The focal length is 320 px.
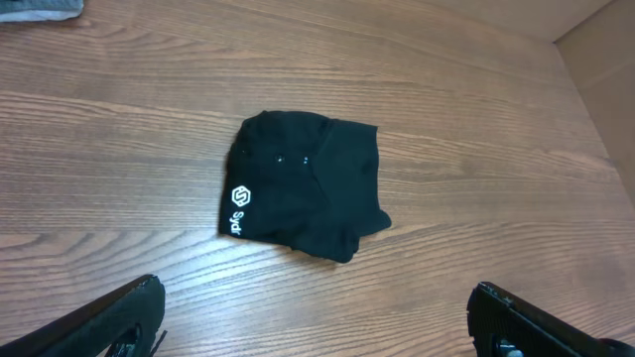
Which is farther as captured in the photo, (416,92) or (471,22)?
(471,22)

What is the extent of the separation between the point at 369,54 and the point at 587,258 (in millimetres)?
600

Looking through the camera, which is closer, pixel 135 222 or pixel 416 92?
pixel 135 222

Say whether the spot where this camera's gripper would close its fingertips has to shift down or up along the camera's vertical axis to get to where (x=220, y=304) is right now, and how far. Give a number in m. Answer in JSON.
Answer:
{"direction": "down", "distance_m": 0.107}

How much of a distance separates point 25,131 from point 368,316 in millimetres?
454

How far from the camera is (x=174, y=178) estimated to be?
38.9 cm

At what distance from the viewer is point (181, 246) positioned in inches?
14.36

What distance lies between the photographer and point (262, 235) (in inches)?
15.11

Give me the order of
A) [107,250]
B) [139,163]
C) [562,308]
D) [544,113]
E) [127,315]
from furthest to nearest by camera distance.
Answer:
[544,113], [562,308], [139,163], [107,250], [127,315]

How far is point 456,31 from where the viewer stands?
76.7cm

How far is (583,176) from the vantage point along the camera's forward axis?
75.3cm

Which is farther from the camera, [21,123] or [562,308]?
[562,308]

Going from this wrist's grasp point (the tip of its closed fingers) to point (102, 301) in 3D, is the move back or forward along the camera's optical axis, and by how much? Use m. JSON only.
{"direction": "back", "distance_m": 0.022}

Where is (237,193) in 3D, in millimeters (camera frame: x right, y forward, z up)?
(-97, 387, -18)

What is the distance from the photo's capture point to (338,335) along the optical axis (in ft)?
1.302

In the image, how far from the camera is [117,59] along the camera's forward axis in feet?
1.360

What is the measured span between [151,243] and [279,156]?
174mm

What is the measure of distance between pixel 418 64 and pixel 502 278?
43.2 centimetres

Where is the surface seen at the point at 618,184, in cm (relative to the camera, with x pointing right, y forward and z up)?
(75.4, 80.2, -1.4)

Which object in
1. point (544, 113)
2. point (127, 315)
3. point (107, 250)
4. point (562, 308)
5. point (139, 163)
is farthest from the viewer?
point (544, 113)

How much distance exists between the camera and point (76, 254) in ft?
1.062

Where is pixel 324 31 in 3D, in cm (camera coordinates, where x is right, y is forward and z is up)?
(1.2, 58.7, 27.1)

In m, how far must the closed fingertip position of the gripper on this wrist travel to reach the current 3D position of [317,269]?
0.333

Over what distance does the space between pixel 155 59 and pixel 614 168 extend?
107.3cm

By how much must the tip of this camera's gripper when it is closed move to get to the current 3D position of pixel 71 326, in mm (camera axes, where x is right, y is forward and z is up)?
(-47, -33, 5)

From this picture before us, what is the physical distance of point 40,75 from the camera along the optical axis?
0.372m

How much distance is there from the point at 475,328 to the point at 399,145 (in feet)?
1.586
